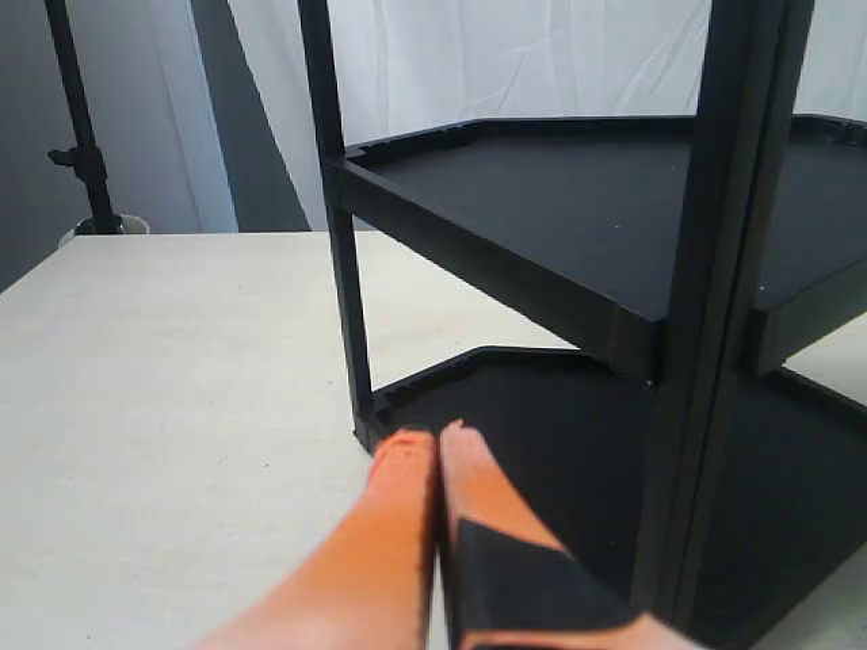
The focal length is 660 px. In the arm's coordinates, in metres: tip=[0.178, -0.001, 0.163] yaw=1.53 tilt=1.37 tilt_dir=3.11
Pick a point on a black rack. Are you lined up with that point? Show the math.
Black rack: at (569, 244)
Going straight down, the gripper lands: below the image
Offset right in the image ≈ 0.049 m
Offset up in the image ≈ 0.134 m
Image right, in the arm's axes = (cos(yaw), sin(yaw)) = (cos(1.53), sin(1.53)) = (0.041, 0.999)
Image up, in the arm's axes = (-sin(yaw), cos(yaw)) = (-0.999, 0.041)
Move = offset right * image right + offset up * image up = 0.049 * (0.041, 0.999) + 0.134 * (-0.999, 0.041) = (-0.132, 0.054) m
New position = tip + move = (0.178, -0.001) + (-0.132, 0.054) = (0.046, 0.053) m
Length of the move = sqrt((-0.132)^2 + 0.054^2) = 0.143 m
Lined up (within 0.02 m)? 0.143 >= 0.02, so no
